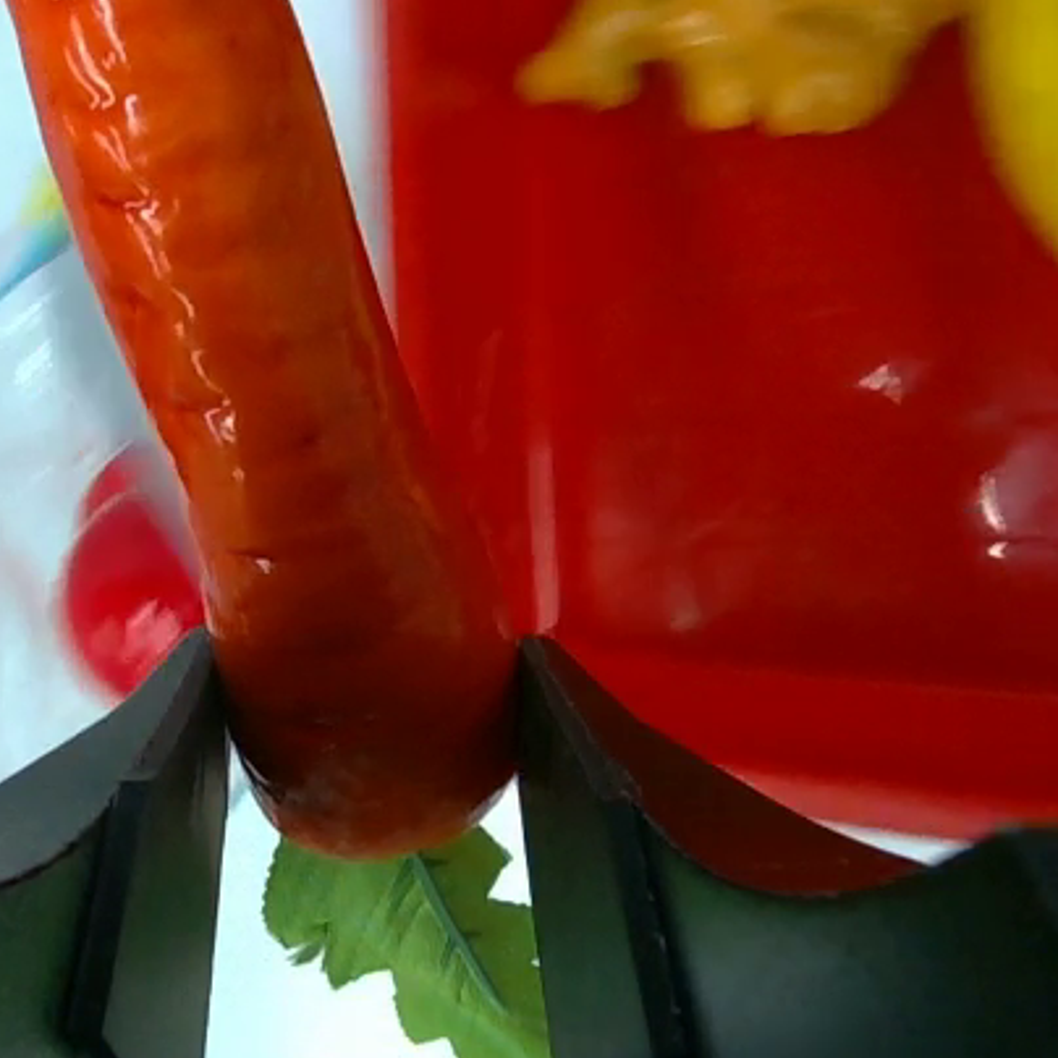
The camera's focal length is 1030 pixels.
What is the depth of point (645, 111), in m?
0.33
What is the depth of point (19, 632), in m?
0.50
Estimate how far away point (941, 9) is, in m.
0.27
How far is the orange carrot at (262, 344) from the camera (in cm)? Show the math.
Actual size ≈ 2.9 cm
Edges: (136, 385), (383, 306)
Apparent size = √((383 - 136)² + (385 - 306)²) = 259 px
Depth = focal length × actual size / apparent size = 1030 × 2.9 / 259 = 11.5 cm
